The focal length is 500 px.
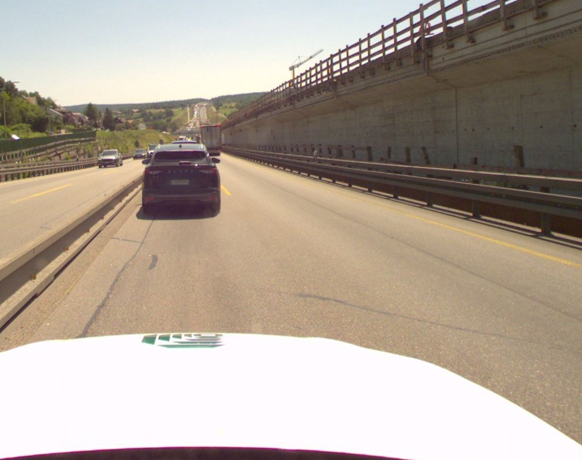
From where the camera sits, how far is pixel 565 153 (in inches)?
559

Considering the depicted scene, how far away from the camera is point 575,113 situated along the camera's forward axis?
13681 mm

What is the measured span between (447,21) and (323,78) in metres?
13.5

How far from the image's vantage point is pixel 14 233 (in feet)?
27.9

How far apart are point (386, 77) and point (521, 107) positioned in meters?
6.67

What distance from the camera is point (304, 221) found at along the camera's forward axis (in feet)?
33.8

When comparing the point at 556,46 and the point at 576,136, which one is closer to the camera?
the point at 556,46

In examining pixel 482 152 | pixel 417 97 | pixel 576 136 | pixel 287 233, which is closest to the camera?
pixel 287 233

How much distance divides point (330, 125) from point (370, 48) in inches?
424

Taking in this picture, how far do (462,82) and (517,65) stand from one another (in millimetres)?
2980

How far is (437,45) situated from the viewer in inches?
670

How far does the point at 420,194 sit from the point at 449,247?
777 cm

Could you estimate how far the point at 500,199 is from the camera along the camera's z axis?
398 inches

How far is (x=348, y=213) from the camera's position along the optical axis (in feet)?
37.9

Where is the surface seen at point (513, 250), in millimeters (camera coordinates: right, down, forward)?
(2916, 202, 7900)

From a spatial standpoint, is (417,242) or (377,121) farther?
(377,121)

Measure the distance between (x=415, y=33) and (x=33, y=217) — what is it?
14183 millimetres

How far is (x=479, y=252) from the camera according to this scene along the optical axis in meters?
7.67

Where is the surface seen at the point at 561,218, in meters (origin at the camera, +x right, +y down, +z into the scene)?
(4.57, -0.32, 10.21)

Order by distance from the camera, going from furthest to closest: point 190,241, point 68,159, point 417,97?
point 68,159
point 417,97
point 190,241

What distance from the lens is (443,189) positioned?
1206cm

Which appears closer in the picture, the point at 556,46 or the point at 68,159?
the point at 556,46

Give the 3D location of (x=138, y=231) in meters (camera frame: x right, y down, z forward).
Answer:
(-2.77, 0.05, 8.79)
